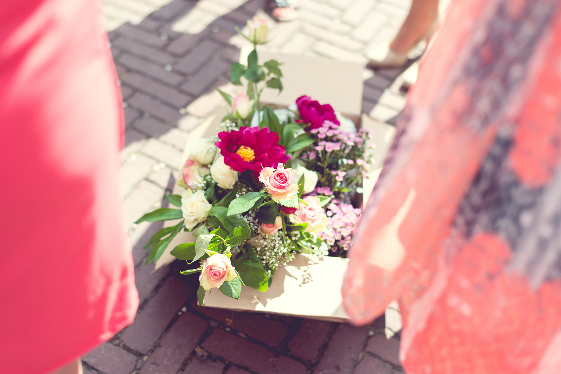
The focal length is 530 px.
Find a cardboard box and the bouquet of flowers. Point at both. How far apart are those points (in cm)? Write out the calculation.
Cardboard box: pixel (302, 271), depth ~ 83.0 cm
Bouquet of flowers: pixel (264, 186), depth ~ 79.5 cm
Difference in the image plane ~ 14.7 cm
Depth difference = 83.0 - 79.5 = 3.5 cm
Total distance = sqrt(difference in the image plane**2 + depth difference**2) = sqrt(14.7**2 + 3.5**2) = 15.1 cm
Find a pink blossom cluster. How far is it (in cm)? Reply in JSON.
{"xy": [340, 225], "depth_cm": 85.4}
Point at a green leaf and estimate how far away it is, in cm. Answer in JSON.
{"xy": [161, 215], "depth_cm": 84.2}
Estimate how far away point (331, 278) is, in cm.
82.5
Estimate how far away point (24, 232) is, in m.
0.503
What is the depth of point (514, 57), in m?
0.466
